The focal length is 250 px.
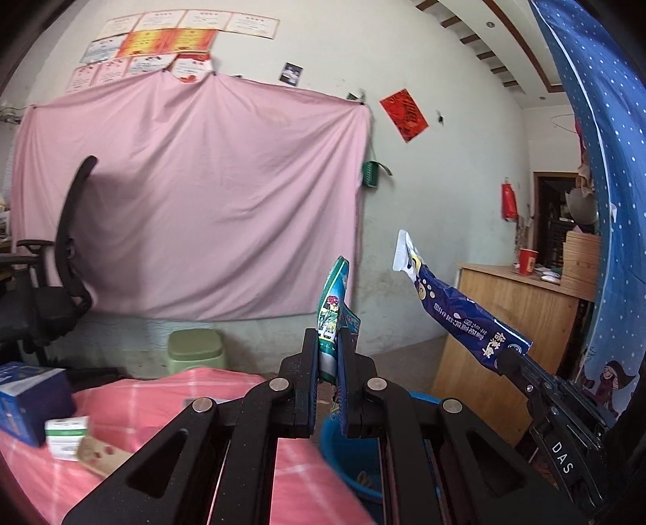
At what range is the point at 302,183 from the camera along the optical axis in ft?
3.47

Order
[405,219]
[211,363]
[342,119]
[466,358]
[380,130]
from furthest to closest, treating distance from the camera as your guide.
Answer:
[405,219]
[380,130]
[342,119]
[211,363]
[466,358]

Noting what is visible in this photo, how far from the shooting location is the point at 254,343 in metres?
1.15

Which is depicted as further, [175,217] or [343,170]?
[343,170]

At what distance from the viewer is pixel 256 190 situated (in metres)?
0.99

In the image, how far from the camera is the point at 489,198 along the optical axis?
1.85m

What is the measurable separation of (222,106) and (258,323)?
1.02m

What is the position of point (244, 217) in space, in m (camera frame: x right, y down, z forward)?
(-0.331, -0.230, 0.984)

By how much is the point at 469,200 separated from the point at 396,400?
209.9 centimetres

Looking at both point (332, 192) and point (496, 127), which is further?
point (496, 127)

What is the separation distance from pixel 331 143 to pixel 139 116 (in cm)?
91.7

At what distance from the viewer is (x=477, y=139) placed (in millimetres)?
1667

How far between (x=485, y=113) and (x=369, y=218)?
76.00 inches

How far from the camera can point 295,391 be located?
0.248 ft

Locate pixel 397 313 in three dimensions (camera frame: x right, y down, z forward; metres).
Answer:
(0.468, 0.261, 1.531)

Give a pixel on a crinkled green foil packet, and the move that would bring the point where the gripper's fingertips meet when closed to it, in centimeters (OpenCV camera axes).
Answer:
(333, 307), offset (0.5, -1.8, -1.1)

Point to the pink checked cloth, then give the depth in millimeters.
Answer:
(154, 408), 253 millimeters

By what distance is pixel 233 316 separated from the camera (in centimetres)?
104.6

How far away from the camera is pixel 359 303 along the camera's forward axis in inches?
54.36
